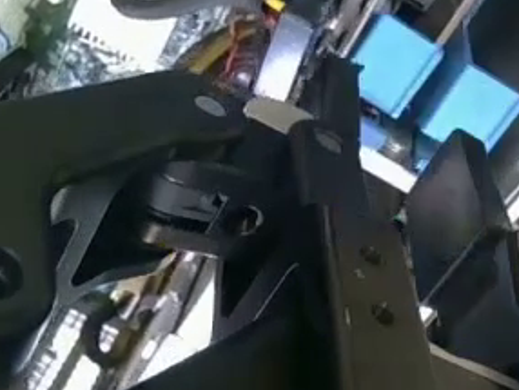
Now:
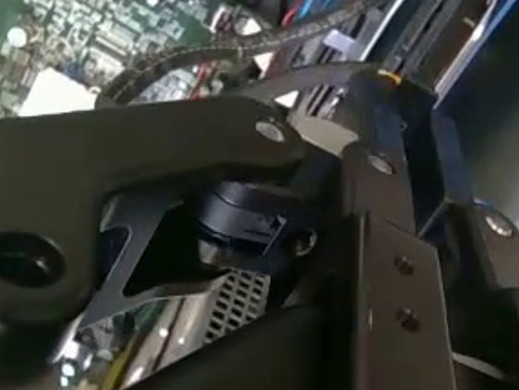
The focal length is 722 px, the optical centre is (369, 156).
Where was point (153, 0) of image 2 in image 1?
out of view
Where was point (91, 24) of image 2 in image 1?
out of view
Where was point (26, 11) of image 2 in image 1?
out of view
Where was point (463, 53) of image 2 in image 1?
out of view
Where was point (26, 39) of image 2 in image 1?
out of view
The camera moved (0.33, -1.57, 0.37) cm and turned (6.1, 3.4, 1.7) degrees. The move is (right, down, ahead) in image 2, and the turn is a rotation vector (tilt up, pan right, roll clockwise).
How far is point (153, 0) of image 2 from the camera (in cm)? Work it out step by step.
Match in image 1: out of view, so can't triangulate
Depth ≈ 32.3 cm
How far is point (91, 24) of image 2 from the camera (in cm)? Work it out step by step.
Match in image 1: out of view, so can't triangulate
Depth ≈ 32.8 cm
